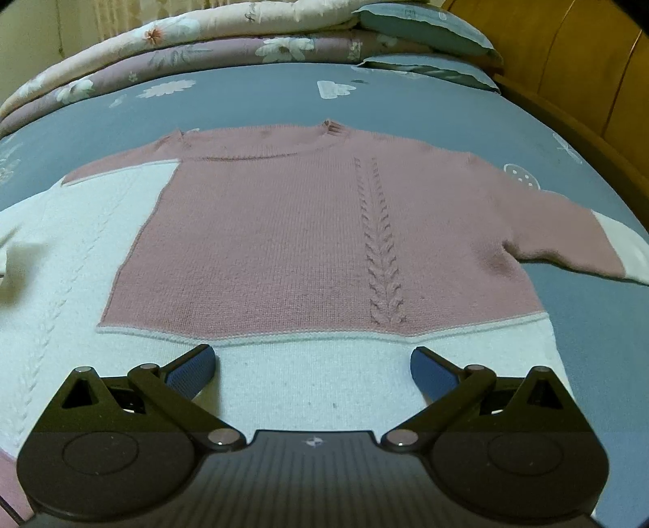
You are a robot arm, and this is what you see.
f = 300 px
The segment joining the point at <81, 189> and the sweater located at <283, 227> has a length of 25.1 centimeters.
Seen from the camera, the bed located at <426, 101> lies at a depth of 45.8 centimeters.
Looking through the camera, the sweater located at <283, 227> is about 20.2 centimeters away.
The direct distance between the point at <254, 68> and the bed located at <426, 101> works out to 45.4 centimeters.
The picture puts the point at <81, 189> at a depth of 25.0 centimeters.
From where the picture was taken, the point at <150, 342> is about 14.2 centimeters away.
